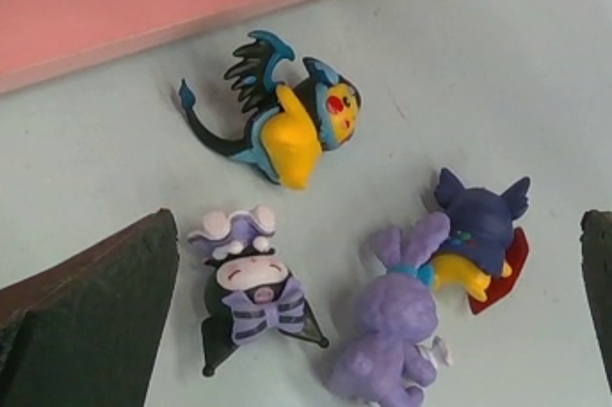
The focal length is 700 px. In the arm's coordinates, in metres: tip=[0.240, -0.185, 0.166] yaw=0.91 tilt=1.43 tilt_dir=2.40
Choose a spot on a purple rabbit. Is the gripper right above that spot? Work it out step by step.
Purple rabbit: pixel (383, 367)
Where the gripper would land: (188, 372)
Error right in the image ≈ 0.068 m
Error up in the image ≈ 0.002 m
Image right, in the arm's axes = (cos(yaw), sin(yaw)) = (cos(0.91), sin(0.91)) = (0.614, 0.790)
Image up, in the arm's axes = (-sin(yaw), cos(yaw)) = (-0.790, 0.614)
Move = error right × image right + error up × image up = 0.068 × (0.614, 0.790) + 0.002 × (-0.790, 0.614) = (0.040, 0.055) m
Goal = tip + move = (0.240, -0.185) + (0.040, 0.055) = (0.280, -0.130) m
Distance to move = √(0.040² + 0.055²) = 0.068 m
Lined up (within 0.02 m)? 0.068 ≥ 0.02, so no
